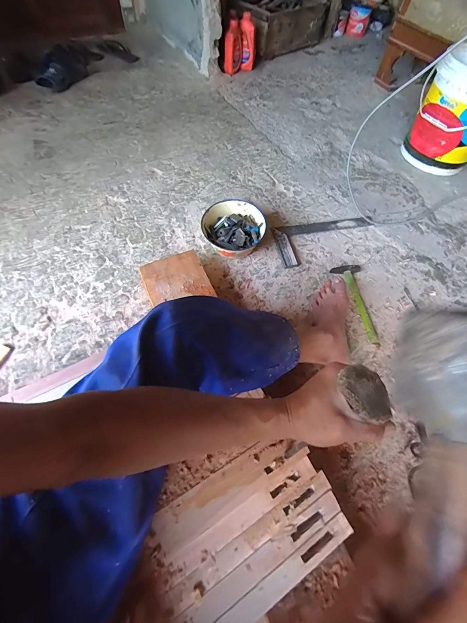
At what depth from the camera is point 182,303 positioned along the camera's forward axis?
18.94 inches

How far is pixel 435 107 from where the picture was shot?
94.3 cm

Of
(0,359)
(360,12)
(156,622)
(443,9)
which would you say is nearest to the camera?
(156,622)

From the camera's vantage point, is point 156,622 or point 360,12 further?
point 360,12

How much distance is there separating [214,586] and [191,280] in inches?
21.57

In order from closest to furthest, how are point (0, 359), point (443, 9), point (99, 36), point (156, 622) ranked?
point (156, 622) → point (0, 359) → point (443, 9) → point (99, 36)

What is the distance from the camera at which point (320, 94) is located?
139.5 centimetres

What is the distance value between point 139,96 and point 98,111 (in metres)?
0.206

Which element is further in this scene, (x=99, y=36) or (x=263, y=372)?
(x=99, y=36)

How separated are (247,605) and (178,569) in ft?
0.333

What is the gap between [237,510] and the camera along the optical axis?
50.5 centimetres

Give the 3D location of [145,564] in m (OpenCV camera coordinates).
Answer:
(-0.116, 0.335, 0.477)

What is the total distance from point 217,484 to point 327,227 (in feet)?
2.515

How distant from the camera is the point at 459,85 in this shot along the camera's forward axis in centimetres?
84.6

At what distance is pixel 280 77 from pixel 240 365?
1.670 m

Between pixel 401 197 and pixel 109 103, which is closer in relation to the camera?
pixel 401 197

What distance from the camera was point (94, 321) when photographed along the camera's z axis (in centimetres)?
76.9

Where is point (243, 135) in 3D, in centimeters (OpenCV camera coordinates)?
(4.3, -75.3, 116.3)

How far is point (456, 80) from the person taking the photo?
0.843 m

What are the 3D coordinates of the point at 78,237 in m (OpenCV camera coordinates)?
(-0.448, -0.224, 0.875)

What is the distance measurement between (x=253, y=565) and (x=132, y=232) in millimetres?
803

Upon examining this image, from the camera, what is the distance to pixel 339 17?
1.716 metres

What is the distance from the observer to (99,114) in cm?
113.3
